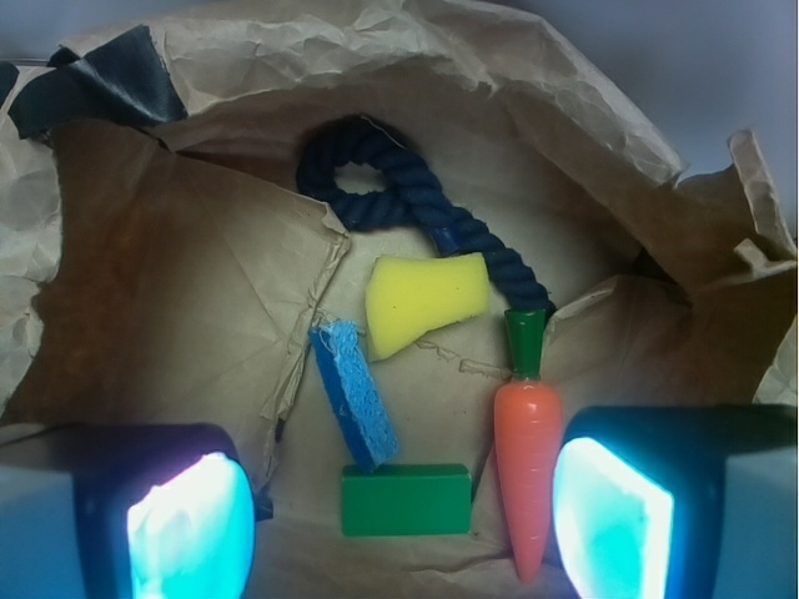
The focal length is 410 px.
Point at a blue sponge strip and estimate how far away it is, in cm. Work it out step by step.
Position in the image: (355, 393)
Edge pixels: (329, 323), (379, 465)
Size in pixels = sqrt((379 - 329)^2 + (465 - 323)^2) = 151 px
Physical size ≈ 6.6 cm
Distance from the camera = focal length * physical size / size in pixels = 410 * 6.6 / 151 = 17.9 cm
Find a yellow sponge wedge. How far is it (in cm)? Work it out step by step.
Position in the image: (422, 302)
Edge pixels: (365, 308), (488, 305)
Size in pixels = sqrt((488 - 365)^2 + (308 - 305)^2) = 123 px
Physical size ≈ 5.3 cm
Distance from the camera = focal length * physical size / size in pixels = 410 * 5.3 / 123 = 17.7 cm
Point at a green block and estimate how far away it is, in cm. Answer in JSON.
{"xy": [407, 501], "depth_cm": 18.9}
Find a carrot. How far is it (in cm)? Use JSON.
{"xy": [527, 469], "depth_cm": 17.3}
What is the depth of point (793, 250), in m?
0.09
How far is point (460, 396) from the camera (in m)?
0.20
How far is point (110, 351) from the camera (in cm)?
19.5
